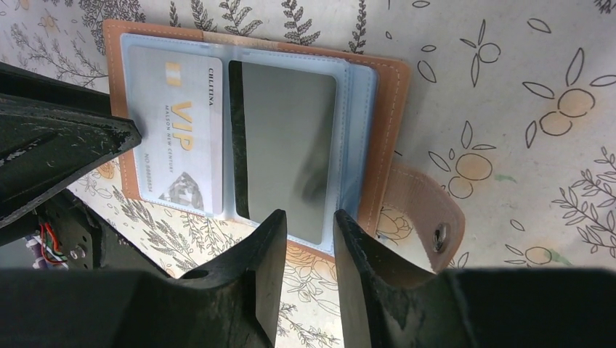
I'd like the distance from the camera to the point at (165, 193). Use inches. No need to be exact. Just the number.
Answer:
7
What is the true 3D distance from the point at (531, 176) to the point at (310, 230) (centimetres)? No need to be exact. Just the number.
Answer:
10
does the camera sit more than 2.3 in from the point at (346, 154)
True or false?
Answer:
True
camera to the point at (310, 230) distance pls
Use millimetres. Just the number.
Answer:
159
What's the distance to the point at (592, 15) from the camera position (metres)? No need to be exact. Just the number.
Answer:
0.09
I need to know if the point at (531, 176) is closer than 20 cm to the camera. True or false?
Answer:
True
